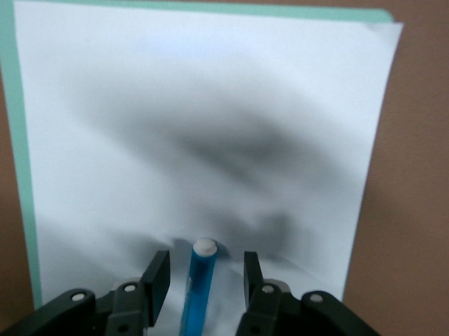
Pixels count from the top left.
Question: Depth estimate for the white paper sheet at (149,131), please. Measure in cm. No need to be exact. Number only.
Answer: 16

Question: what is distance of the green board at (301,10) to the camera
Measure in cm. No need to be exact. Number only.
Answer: 14

